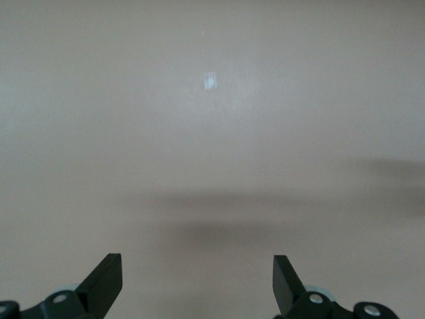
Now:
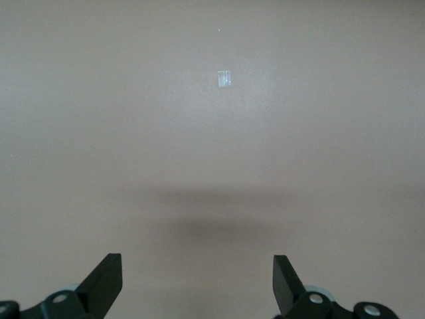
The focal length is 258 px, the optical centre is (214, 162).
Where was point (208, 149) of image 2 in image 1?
[196, 151]
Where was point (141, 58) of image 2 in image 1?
[127, 63]
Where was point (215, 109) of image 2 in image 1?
[202, 111]
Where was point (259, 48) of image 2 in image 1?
[244, 49]
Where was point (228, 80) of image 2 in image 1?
[213, 82]
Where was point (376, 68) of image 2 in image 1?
[361, 65]
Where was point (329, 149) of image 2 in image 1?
[318, 147]
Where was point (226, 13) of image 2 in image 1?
[209, 15]
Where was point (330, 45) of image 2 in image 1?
[314, 43]
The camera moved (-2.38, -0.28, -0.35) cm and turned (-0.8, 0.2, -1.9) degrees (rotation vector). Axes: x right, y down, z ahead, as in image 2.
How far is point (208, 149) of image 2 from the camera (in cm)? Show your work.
Match in image 1: (196, 151)
Lens distortion: small
Without the rotation = (196, 151) rotated by (0.8, -0.2, 1.9) degrees = (196, 147)
Disparity in x = 196 - 208 = -12 px
Pixels from centre = 196 - 214 = -18 px
Depth = (focal length * move right - pixels from centre * move ahead) / disparity = (258 * (-2.38) - (-18) * (-0.35)) / (-12) = (-614.04 - 6.3) / (-12) = -620.34 / (-12) = 51.7 cm
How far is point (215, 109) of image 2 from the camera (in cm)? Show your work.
Match in image 1: (202, 111)
Lens distortion: small
Without the rotation = (202, 111) rotated by (0.8, -0.2, 1.9) degrees = (203, 107)
Disparity in x = 203 - 215 = -12 px
Pixels from centre = 203 - 214 = -11 px
Depth = (focal length * move right - pixels from centre * move ahead) / disparity = (258 * (-2.38) - (-11) * (-0.35)) / (-12) = (-614.04 - 3.85) / (-12) = -617.89 / (-12) = 51.5 cm
